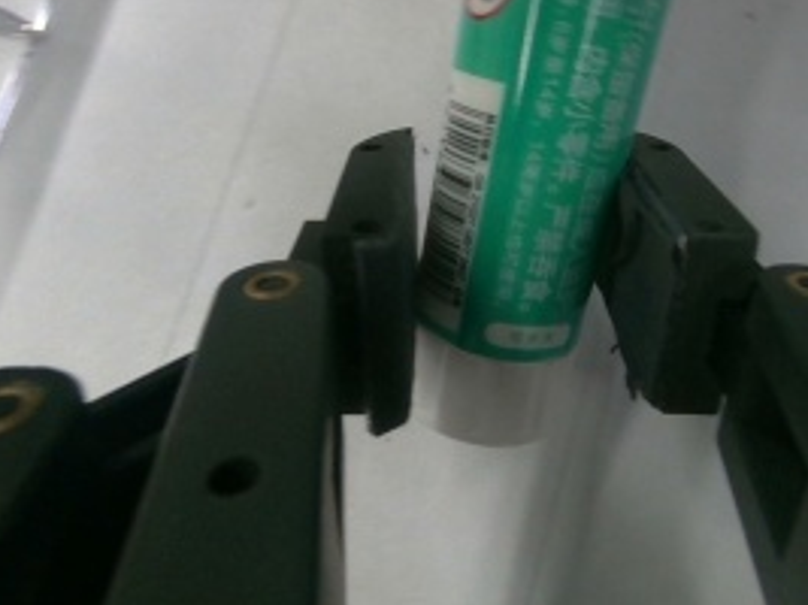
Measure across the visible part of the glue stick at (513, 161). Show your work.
Actual size ≈ 2.2 cm
Endpoints: (441, 149), (614, 178)
Size in pixels = √((614 − 441)² + (178 − 149)²) = 175 px
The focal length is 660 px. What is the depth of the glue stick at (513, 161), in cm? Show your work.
Depth = focal length × actual size ÷ size in pixels = 660 × 2.2 ÷ 175 = 8.3 cm
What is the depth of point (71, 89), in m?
0.182
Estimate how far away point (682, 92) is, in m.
0.121
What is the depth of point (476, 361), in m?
0.086
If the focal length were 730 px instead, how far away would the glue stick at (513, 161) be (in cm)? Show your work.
Depth = focal length × actual size ÷ size in pixels = 730 × 2.2 ÷ 175 = 9.2 cm
